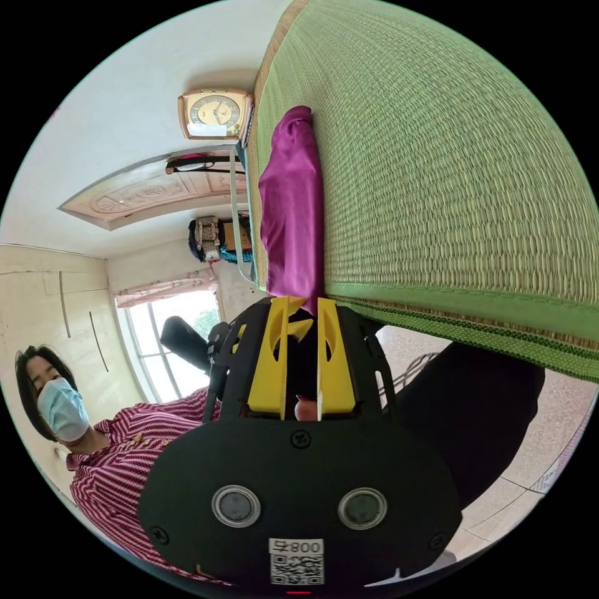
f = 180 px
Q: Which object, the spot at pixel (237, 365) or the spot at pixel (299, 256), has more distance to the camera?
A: the spot at pixel (299, 256)
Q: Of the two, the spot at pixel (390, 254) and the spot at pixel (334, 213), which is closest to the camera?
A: the spot at pixel (390, 254)
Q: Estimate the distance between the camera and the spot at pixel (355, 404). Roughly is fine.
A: 6 centimeters
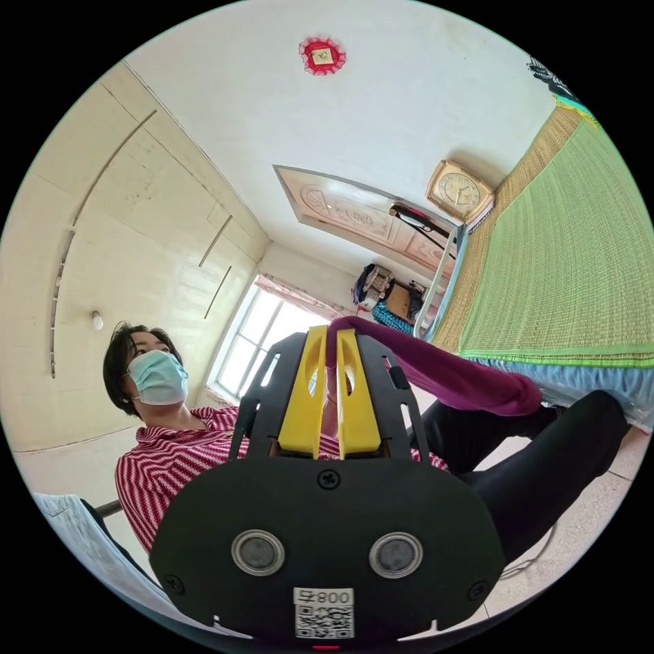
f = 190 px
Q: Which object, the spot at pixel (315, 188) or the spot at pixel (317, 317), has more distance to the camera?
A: the spot at pixel (317, 317)
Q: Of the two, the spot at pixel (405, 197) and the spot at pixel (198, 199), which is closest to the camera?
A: the spot at pixel (405, 197)
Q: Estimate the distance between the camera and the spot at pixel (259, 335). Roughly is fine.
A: 285 centimeters
